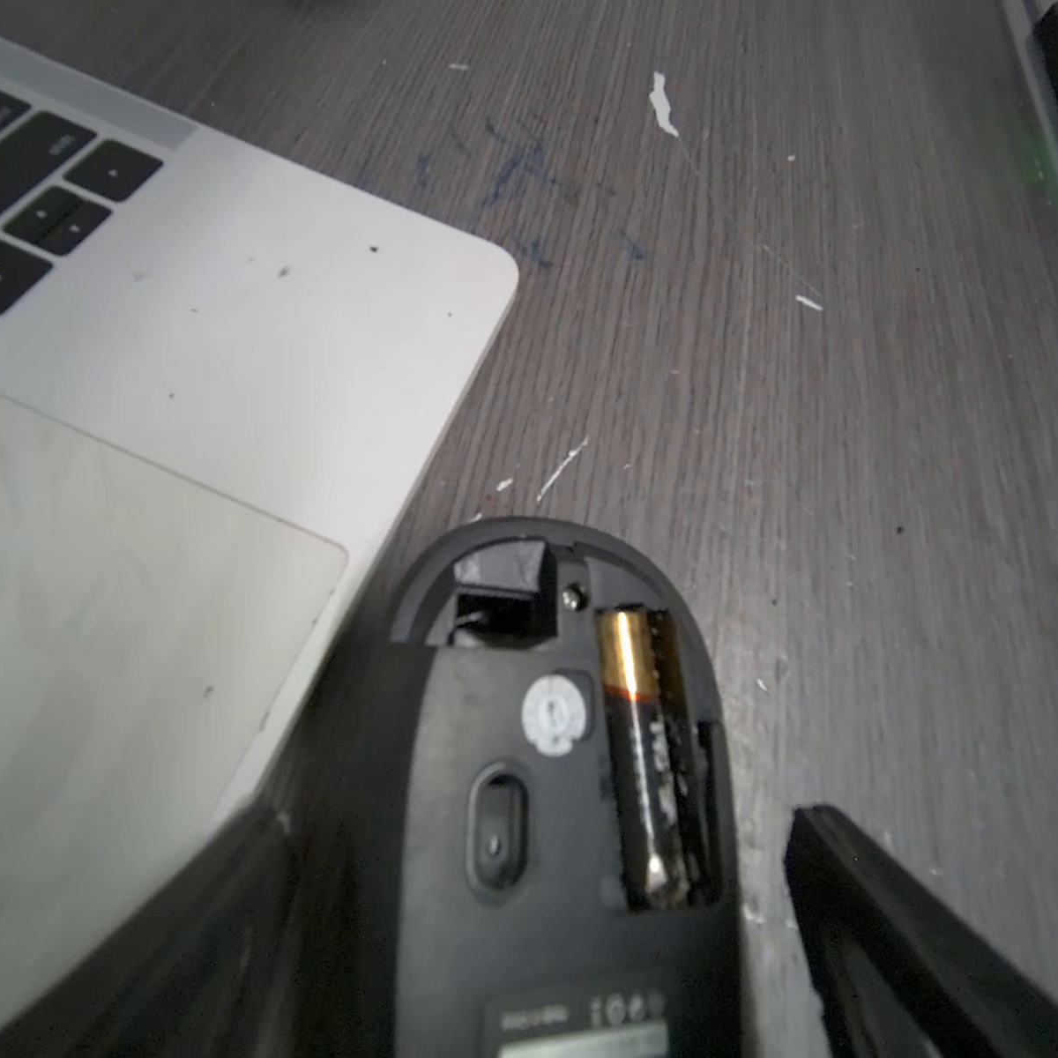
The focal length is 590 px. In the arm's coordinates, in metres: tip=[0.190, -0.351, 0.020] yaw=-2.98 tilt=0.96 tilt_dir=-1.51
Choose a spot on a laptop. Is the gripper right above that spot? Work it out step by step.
Laptop: at (69, 365)
Spot straight below the gripper: (521, 843)
Error right in the picture ~ -0.098 m
Error up in the picture ~ 0.084 m
Picture right, in the arm's axes = (cos(yaw), sin(yaw)) = (cos(-2.98), sin(-2.98)) = (-0.987, -0.161)
Picture up, in the arm's axes = (-sin(yaw), cos(yaw)) = (0.161, -0.987)
Move = error right * picture right + error up * picture up = -0.098 * (-0.987, -0.161) + 0.084 * (0.161, -0.987) = (0.110, -0.067) m
Target = tip + move = (0.190, -0.351) + (0.110, -0.067) = (0.300, -0.418) m
Length of the move = sqrt(0.110**2 + (-0.067)**2) = 0.129 m
Lined up (within 0.02 m)? 0.129 >= 0.02, so no
